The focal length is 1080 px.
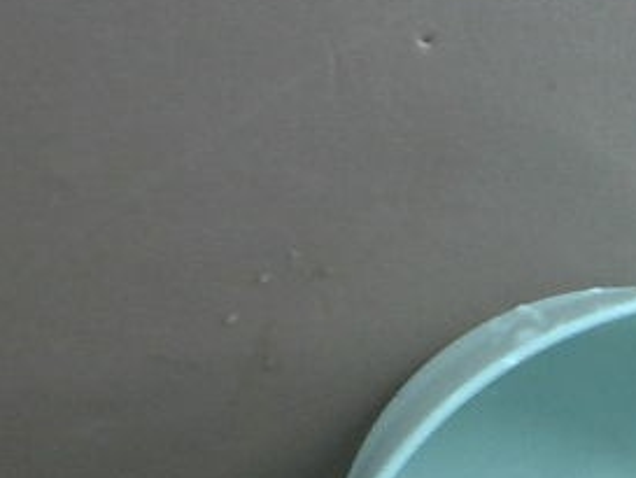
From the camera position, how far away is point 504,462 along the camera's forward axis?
0.644ft

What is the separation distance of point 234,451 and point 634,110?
0.093 meters

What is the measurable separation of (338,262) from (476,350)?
2.8 cm

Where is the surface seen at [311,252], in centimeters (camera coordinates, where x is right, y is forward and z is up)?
(-0.1, 19.1, -0.2)

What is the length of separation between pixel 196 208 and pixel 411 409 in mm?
50

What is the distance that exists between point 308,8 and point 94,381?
7.5 centimetres

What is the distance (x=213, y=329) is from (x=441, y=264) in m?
0.042

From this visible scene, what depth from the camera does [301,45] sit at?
0.184 meters

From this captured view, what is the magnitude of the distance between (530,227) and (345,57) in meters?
0.045

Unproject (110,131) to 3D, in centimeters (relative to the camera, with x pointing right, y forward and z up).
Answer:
(-3.5, 18.3, 1.8)

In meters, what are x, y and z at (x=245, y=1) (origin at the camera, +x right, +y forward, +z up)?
(-0.012, 0.182, 0.040)

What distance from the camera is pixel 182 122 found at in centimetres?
18.4

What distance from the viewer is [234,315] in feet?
0.626

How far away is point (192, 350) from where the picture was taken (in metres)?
0.191

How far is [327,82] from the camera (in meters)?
0.186

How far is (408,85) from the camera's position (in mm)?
188

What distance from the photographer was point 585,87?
19.2 cm

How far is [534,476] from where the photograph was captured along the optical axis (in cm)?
19.8
